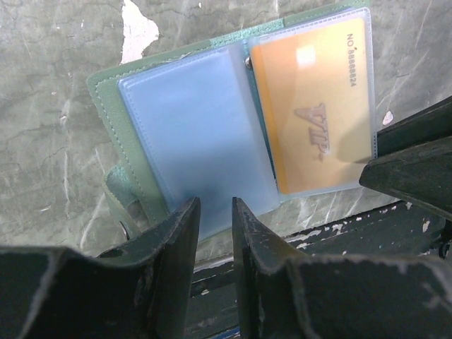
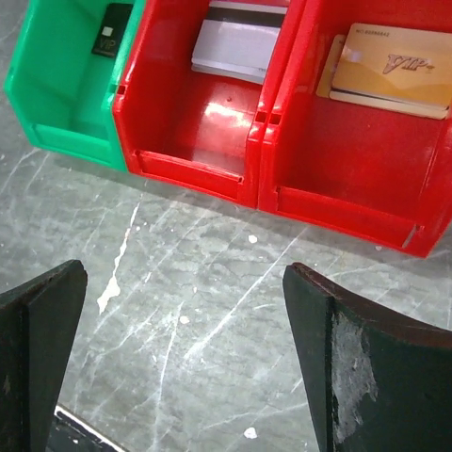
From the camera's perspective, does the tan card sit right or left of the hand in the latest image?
Right.
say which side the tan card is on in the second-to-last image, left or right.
Right.
